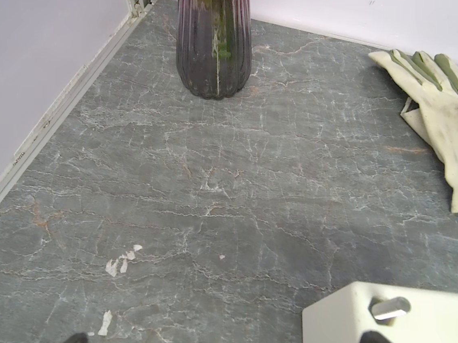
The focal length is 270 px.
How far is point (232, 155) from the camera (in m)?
0.333
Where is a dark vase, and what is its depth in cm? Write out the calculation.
Position in the image: (214, 13)
Opposite edges: (177, 27), (250, 27)
Apparent span = 250 - 177 = 73 px
Physical span ≈ 8.6 cm
Distance = focal length × physical span / apparent span = 270 × 8.6 / 73 = 31.8 cm
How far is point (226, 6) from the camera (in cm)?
30.0
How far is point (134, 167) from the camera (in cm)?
32.3
